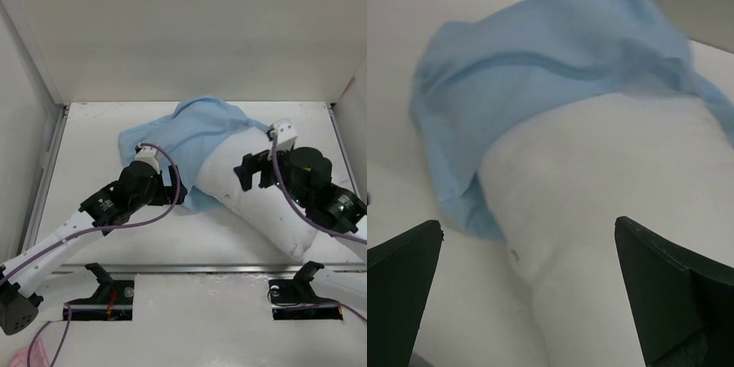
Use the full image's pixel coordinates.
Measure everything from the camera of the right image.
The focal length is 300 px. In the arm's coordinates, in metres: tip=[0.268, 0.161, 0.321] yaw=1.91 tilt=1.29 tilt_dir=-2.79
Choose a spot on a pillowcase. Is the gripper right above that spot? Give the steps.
Pillowcase: at (544, 69)
Where the gripper would land: (550, 285)
Offset right in the picture ≈ 0.003 m
Offset up in the picture ≈ 0.303 m
Picture right, in the arm's axes = (cos(yaw), sin(yaw)) = (cos(1.91), sin(1.91)) = (-0.333, 0.943)
Picture up, in the arm's axes = (-sin(yaw), cos(yaw)) = (-0.943, -0.333)
Move = offset right × picture right + offset up × picture up = 0.003 × (-0.333, 0.943) + 0.303 × (-0.943, -0.333) = (-0.287, -0.098) m
Target = tip + move = (0.268, 0.161) + (-0.287, -0.098) = (-0.019, 0.063) m
Distance to move = √((-0.287)² + (-0.098)²) = 0.303 m
Lined up (within 0.02 m)? 0.303 ≥ 0.02, so no
